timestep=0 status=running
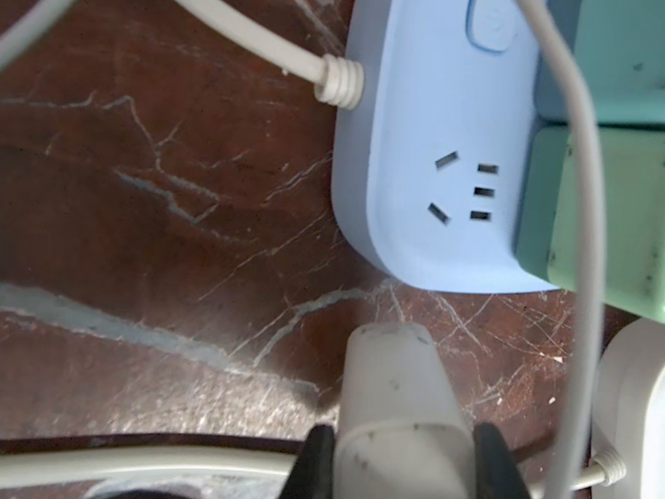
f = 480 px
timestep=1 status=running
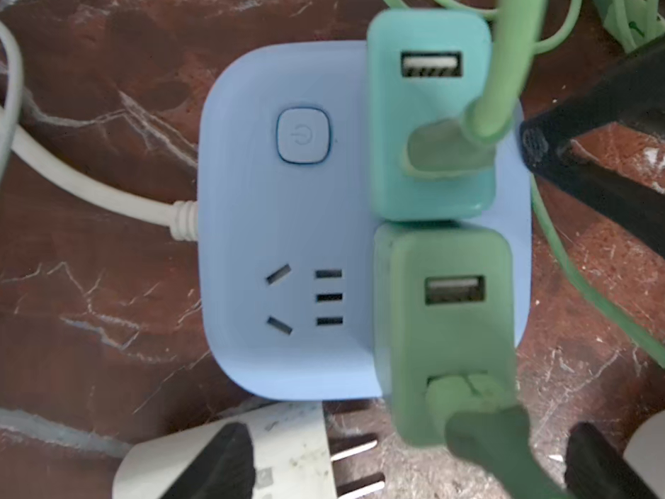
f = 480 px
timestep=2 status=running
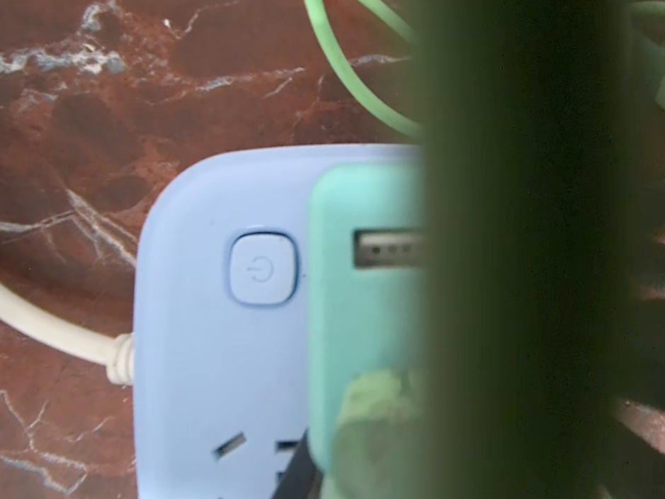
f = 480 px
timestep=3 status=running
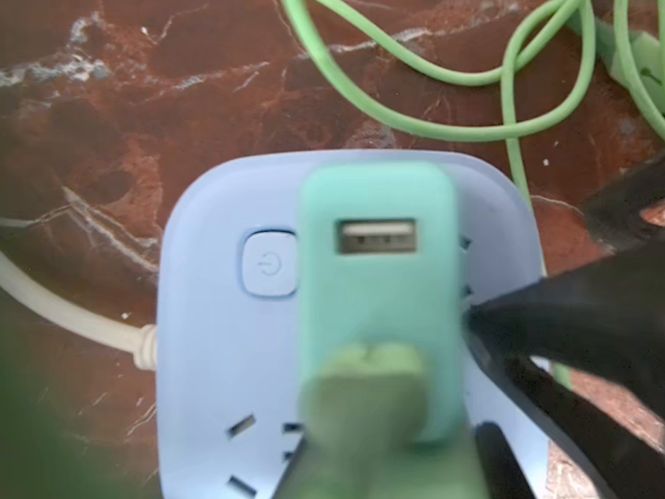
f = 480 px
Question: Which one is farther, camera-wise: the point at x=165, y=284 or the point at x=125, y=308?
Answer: The point at x=125, y=308

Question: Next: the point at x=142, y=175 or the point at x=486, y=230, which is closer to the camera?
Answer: The point at x=486, y=230

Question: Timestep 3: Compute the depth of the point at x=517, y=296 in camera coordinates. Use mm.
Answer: 86 mm

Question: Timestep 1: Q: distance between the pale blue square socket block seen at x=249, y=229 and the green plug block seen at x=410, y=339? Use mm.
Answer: 65 mm

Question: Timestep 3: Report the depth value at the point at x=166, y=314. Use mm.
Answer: 132 mm

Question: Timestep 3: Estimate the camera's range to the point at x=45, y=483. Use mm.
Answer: 176 mm

